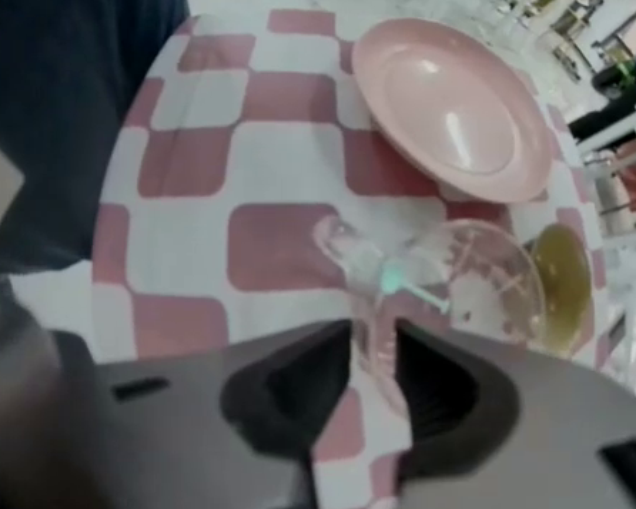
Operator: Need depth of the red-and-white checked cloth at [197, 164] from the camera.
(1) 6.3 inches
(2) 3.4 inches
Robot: (1)
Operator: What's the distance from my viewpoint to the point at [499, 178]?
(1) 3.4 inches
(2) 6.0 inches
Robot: (2)
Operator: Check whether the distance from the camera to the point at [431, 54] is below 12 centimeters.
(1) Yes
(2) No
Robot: (2)
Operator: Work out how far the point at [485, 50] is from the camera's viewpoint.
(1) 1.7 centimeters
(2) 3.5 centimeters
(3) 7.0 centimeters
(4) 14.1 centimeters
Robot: (4)
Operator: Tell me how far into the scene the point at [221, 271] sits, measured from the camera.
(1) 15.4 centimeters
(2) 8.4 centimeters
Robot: (1)
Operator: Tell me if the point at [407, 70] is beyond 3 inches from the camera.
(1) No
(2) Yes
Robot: (2)
